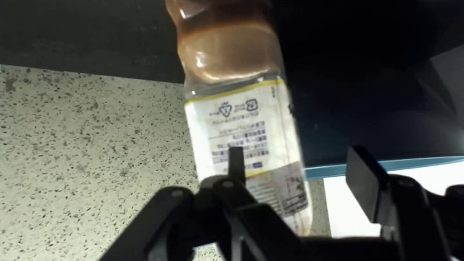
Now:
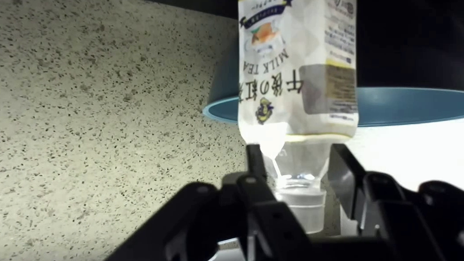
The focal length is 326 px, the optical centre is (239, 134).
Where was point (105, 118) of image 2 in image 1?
[103, 196]
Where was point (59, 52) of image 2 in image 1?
[54, 134]
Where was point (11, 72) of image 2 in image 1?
[5, 161]
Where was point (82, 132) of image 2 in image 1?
[81, 213]
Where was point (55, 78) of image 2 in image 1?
[51, 161]
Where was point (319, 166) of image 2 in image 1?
hidden
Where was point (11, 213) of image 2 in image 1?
out of view
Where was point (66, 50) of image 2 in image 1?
[61, 131]
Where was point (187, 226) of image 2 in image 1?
on the gripper
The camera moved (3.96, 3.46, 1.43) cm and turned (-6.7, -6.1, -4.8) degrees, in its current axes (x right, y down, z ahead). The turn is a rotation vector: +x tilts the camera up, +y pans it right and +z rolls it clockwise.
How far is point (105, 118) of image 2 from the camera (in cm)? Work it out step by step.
In image 1: (103, 196)
Lens distortion: small
Without the rotation = (103, 196) rotated by (6.7, 6.1, 4.8) degrees = (141, 146)
Parallax in x = 141 - 105 = 36 px
Pixels from centre = 141 - 239 = -98 px
Depth = (focal length * move right - pixels from centre * move ahead) / parallax = (326 * 3.96 - (-98) * 1.43) / 36 = (1290.96 - (-140.14)) / 36 = 1431.1 / 36 = 39.8 cm
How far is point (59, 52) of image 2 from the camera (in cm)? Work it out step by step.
In image 1: (54, 134)
Lens distortion: small
Without the rotation = (54, 134) rotated by (6.7, 6.1, 4.8) degrees = (98, 83)
Parallax in x = 98 - 59 = 39 px
Pixels from centre = 98 - 239 = -141 px
Depth = (focal length * move right - pixels from centre * move ahead) / parallax = (326 * 3.96 - (-141) * 1.43) / 39 = (1290.96 - (-201.63)) / 39 = 1492.59 / 39 = 38.3 cm
